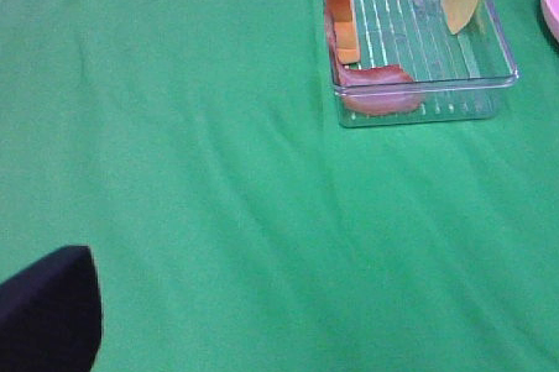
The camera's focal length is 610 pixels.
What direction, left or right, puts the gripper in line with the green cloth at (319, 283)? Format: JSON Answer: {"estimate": "left"}
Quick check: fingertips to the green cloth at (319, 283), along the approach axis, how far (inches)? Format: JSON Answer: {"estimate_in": 8.6}
